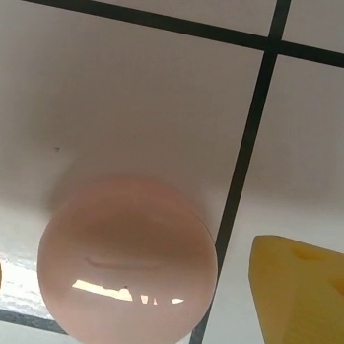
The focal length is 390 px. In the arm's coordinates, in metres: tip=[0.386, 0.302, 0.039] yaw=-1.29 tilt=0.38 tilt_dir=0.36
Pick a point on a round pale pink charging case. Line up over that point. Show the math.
Round pale pink charging case: pixel (127, 260)
Going straight down, the gripper lands at: (124, 247)
Error right in the image ~ 0.001 m
Error up in the image ~ -0.004 m
Image right, in the arm's axes = (cos(yaw), sin(yaw)) = (cos(-1.29), sin(-1.29)) = (0.277, -0.961)
Image up, in the arm's axes = (-sin(yaw), cos(yaw)) = (0.961, 0.277)
Move = error right * image right + error up * image up = 0.001 * (0.277, -0.961) + (-0.004) * (0.961, 0.277) = (-0.004, -0.002) m
Goal = tip + move = (0.386, 0.302) + (-0.004, -0.002) = (0.382, 0.300) m
Distance to move = sqrt((-0.004)**2 + (-0.002)**2) = 0.004 m
Lined up before the move (within 0.02 m)? 0.004 < 0.02, so yes
